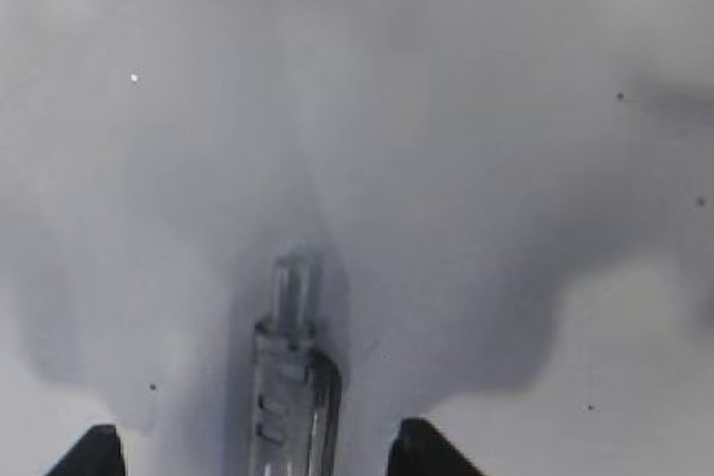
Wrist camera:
What do the fingertips have to move, sideways, up/down and forward/back, to reach the pen at pixel (x=294, y=379)? Answer: 0.8 centimetres right, 0.6 centimetres up, 0.9 centimetres forward
